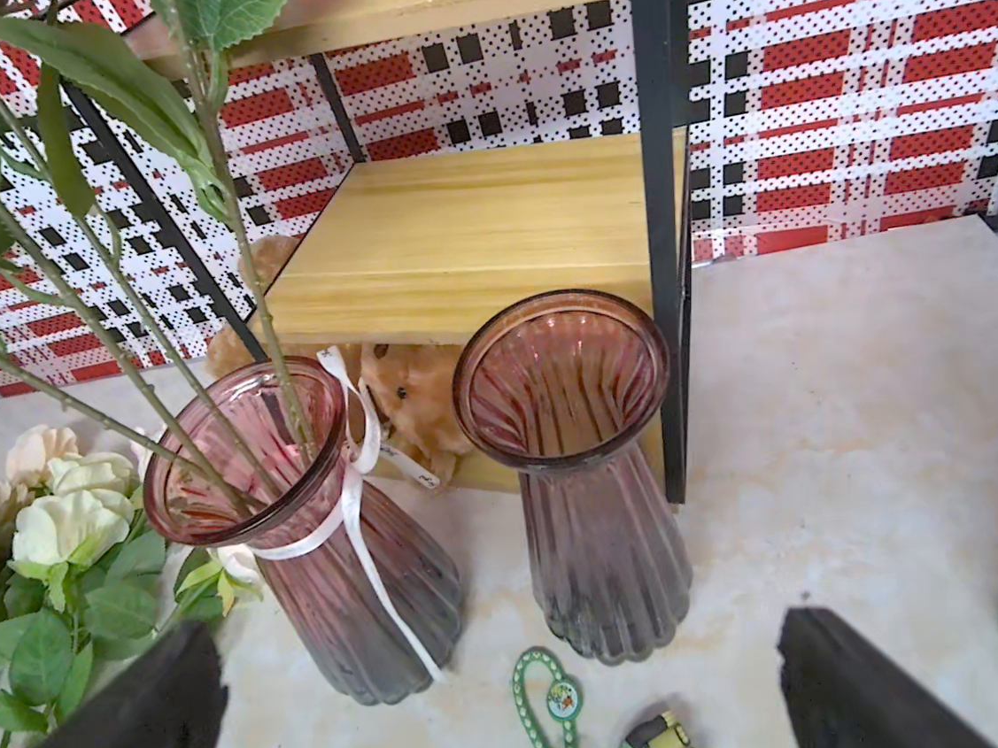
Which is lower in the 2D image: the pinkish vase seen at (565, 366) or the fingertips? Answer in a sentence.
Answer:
In the 2D image, the fingertips appear lower than the pinkish vase seen at (565, 366).
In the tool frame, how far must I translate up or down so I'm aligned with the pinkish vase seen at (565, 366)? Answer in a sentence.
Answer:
In the gripper frame, the vertical correction needed to align with the pinkish vase seen at (565, 366) is 2.6 inches down.
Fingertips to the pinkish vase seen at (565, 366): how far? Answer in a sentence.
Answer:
From the fingertips, the distance to the pinkish vase seen at (565, 366) comes to 8.4 inches.
